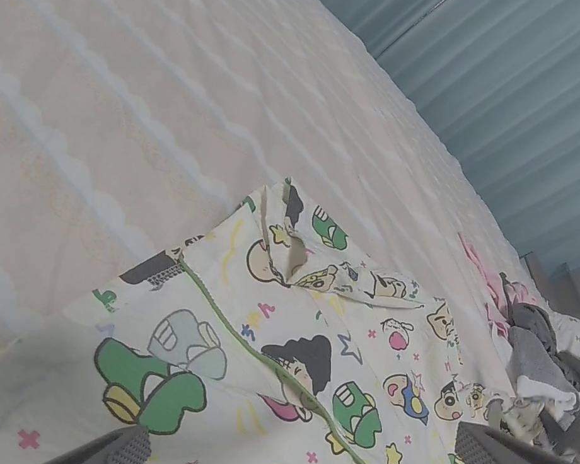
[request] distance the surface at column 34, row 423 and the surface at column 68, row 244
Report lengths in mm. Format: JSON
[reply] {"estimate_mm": 89}
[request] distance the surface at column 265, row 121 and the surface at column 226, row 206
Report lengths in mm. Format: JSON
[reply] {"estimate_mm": 141}
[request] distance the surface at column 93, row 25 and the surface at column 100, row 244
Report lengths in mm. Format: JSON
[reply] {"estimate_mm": 222}
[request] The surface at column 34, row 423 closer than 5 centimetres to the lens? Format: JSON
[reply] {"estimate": false}
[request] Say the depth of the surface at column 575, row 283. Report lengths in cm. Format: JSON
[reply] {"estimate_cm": 140.3}
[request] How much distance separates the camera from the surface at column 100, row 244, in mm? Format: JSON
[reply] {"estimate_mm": 164}
